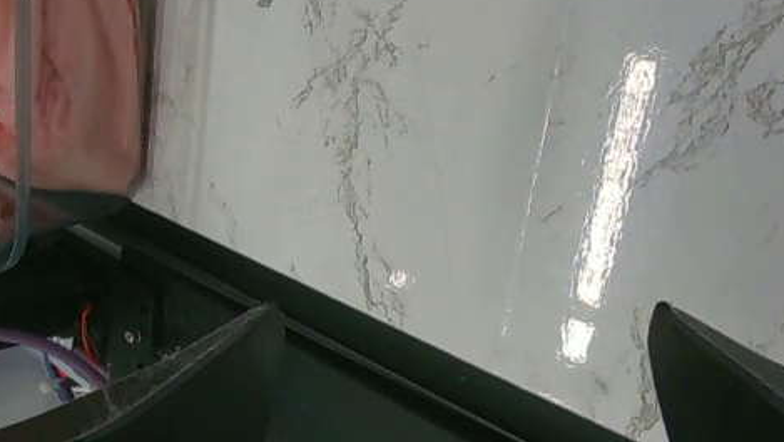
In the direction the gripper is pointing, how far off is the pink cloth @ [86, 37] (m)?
0.235 meters
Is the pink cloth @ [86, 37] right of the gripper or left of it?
left
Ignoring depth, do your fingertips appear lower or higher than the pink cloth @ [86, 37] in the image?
lower
